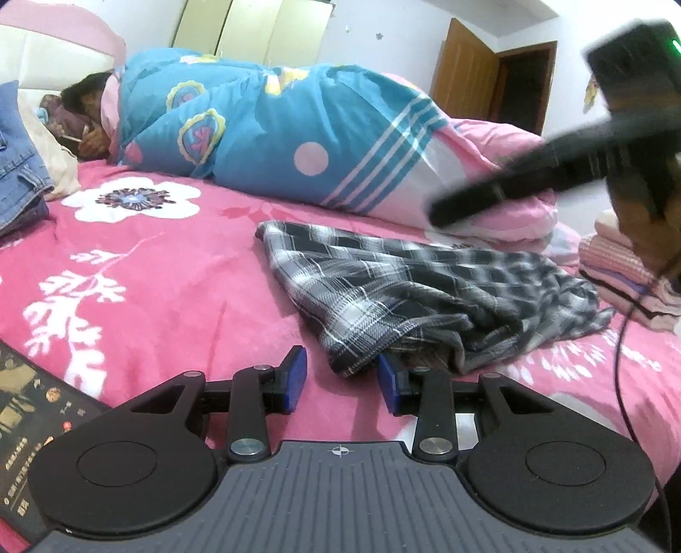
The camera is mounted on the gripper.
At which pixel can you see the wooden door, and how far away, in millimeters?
x=464, y=72, 2128mm
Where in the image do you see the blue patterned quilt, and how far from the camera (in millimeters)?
x=263, y=136, 518mm
